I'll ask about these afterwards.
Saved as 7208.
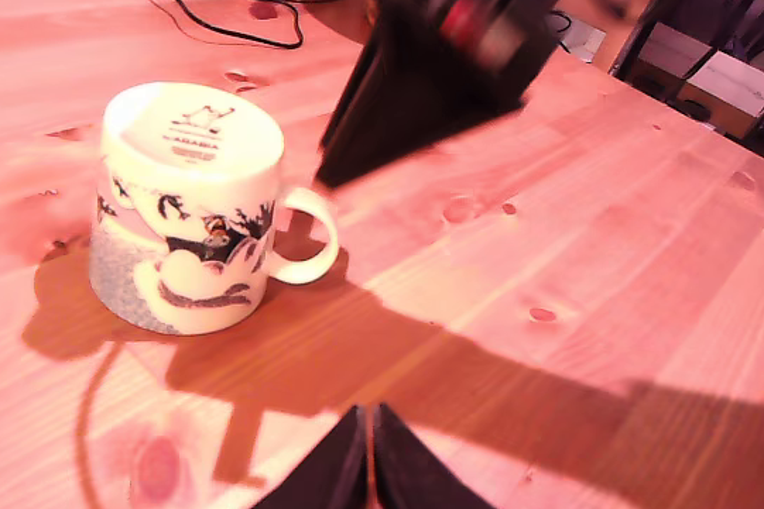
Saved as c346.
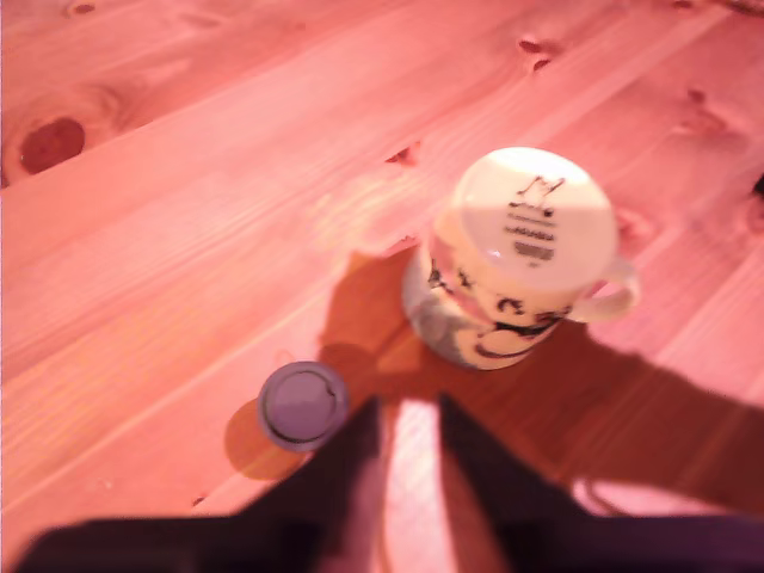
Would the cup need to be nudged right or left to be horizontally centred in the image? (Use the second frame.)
Left.

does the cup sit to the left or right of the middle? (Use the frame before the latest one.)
Left.

